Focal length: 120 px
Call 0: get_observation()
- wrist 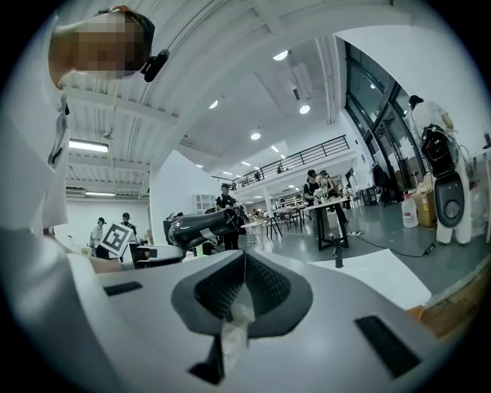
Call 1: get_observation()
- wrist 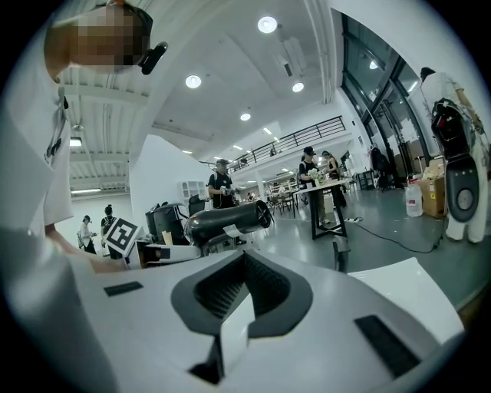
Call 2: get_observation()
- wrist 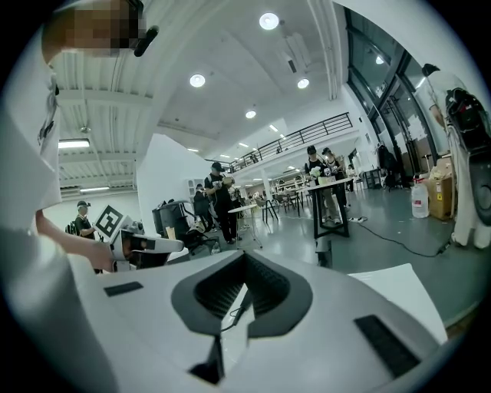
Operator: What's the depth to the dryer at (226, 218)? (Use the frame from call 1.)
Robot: 0.6 ft.
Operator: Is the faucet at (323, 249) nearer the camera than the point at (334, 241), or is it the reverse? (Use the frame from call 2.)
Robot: The faucet at (323, 249).
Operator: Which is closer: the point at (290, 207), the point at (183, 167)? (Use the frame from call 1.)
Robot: The point at (183, 167).
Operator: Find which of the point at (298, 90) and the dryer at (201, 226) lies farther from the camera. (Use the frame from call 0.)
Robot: The point at (298, 90).
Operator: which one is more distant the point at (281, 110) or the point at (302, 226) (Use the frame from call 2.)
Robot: The point at (281, 110).
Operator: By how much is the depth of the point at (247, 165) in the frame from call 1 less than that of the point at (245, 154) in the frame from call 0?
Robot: 3.8 ft.
